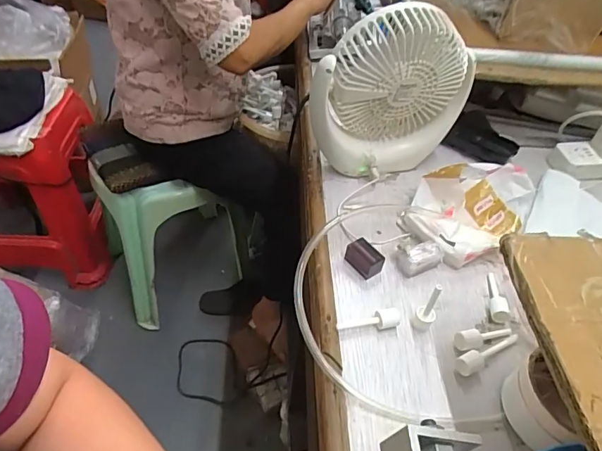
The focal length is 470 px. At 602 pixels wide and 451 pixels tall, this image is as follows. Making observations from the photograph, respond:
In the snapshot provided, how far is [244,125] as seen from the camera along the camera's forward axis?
3.324 feet

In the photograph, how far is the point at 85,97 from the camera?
1.38m

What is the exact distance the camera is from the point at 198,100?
0.91 metres

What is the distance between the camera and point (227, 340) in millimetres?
1222

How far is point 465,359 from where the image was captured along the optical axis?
44.0 centimetres

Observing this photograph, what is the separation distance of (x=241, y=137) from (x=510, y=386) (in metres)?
0.76

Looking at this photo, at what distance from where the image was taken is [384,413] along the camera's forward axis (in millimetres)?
411

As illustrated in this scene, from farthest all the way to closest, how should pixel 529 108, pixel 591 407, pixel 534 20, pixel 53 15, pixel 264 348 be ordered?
pixel 53 15 → pixel 264 348 → pixel 529 108 → pixel 534 20 → pixel 591 407

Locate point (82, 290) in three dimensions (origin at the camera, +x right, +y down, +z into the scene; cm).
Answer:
(-60.8, 18.2, 129.6)

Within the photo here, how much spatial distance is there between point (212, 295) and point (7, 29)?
1.01 metres

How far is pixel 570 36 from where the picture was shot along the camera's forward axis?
0.66m

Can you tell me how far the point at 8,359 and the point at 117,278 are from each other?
116.4cm

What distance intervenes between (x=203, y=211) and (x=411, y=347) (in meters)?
1.17

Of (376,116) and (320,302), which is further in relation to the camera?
(376,116)

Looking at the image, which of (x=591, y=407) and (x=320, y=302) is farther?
(x=320, y=302)

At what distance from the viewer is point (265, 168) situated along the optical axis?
906 millimetres

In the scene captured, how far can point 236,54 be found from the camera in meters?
0.71

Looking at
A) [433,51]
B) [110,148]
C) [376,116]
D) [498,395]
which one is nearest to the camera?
[498,395]

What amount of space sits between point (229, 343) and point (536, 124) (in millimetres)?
871

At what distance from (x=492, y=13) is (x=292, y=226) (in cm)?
54.2

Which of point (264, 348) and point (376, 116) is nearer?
point (376, 116)

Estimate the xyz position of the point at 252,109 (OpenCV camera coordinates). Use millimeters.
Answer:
(-107, -255, 1017)

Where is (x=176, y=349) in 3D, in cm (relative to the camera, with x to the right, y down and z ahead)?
(-32.6, 32.3, 121.9)
